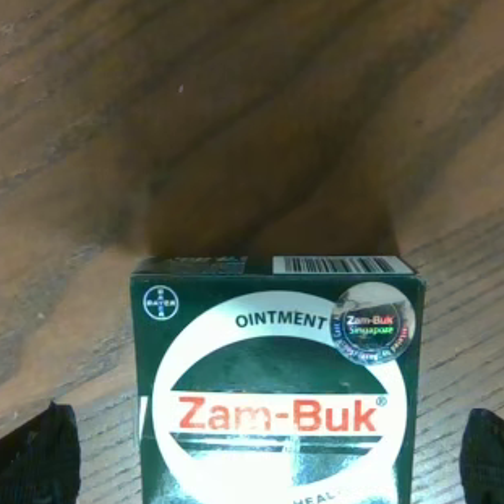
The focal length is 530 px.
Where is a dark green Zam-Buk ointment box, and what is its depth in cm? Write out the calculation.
Position in the image: (279, 337)
Edges: (140, 395), (415, 395)
Span in the image = 415 - 140 = 275 px
Real span ~ 5.9 cm
Distance from the camera = focal length * real span / span in the image = 530 * 5.9 / 275 = 11.4 cm
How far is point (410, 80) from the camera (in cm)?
12.4
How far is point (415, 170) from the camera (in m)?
0.129
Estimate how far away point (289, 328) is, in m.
0.111
